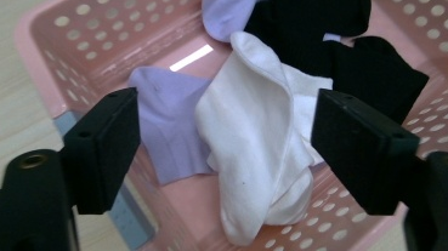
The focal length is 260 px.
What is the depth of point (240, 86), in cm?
20.2
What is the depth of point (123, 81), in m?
0.227
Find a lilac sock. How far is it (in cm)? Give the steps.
Location: (170, 90)
Edges: (166, 71), (190, 175)
Apparent span = sqrt((190 - 166)^2 + (175 - 71)^2) = 107 px
True span: about 8.9 cm
Depth = focal length * true span / apparent span = 260 * 8.9 / 107 = 21.6 cm
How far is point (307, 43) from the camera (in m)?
0.216
